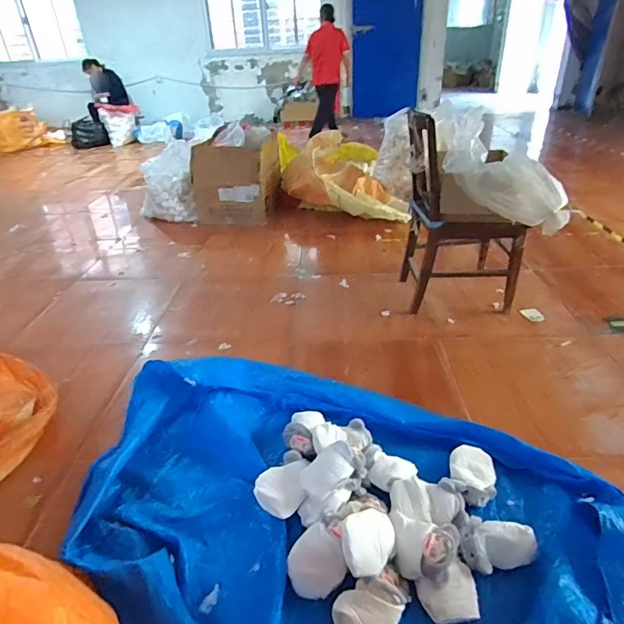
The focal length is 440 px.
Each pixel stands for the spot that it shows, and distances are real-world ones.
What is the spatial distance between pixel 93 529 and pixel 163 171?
7.232 feet

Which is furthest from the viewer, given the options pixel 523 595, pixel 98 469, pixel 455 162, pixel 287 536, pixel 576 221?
pixel 576 221

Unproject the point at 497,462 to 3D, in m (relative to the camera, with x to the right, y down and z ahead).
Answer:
(0.497, 0.405, 1.184)

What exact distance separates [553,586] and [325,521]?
0.475 meters

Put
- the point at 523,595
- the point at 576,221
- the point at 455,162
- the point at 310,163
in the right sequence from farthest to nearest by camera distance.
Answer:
the point at 310,163 > the point at 576,221 > the point at 455,162 > the point at 523,595

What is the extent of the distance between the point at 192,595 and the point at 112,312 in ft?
4.870

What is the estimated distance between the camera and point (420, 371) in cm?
157.4

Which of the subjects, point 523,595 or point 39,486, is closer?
point 523,595

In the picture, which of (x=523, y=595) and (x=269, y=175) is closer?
(x=523, y=595)

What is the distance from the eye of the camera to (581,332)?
5.752 feet

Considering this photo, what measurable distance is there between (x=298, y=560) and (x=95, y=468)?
609 mm

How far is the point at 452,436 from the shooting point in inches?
49.18

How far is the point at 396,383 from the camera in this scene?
1.589 metres

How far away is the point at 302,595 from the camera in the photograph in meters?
0.928

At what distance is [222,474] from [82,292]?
1422 mm

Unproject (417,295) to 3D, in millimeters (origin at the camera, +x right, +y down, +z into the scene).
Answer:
(441, -71, 1850)

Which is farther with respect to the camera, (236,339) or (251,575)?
(236,339)

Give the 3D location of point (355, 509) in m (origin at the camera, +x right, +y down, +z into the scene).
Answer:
(0.104, 0.470, 1.051)

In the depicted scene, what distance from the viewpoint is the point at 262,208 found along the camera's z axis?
2.683 m

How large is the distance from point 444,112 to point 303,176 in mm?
883

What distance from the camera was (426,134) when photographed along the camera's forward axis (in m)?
1.531

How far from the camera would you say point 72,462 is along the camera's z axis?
49.62 inches

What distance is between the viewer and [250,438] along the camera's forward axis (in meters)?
1.280
